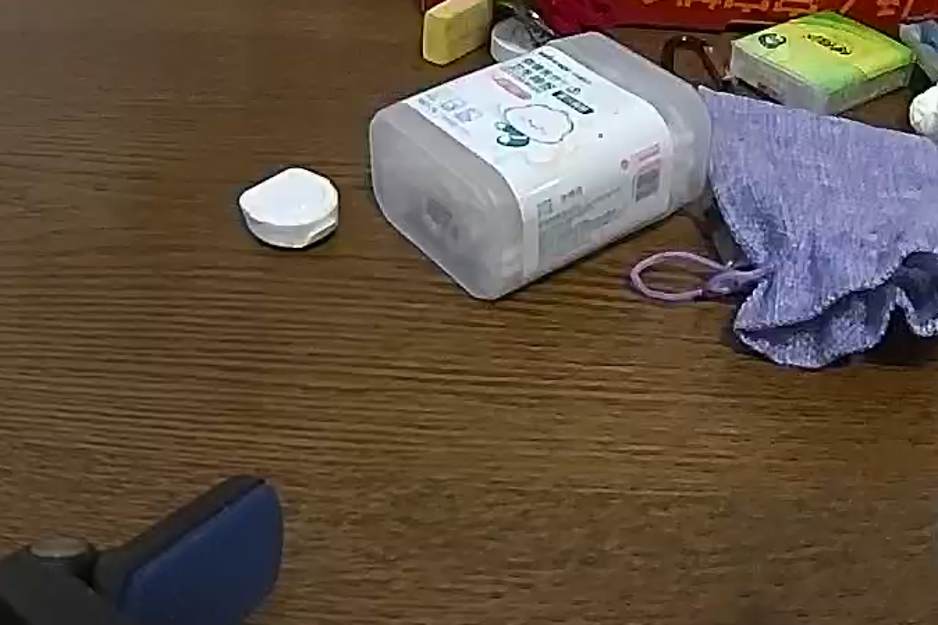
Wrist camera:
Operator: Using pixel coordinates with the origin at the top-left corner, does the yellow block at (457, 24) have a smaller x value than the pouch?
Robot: yes
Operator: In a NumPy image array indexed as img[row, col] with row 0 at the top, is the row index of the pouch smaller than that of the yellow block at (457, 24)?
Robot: no
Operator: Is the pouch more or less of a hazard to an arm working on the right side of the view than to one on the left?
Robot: more
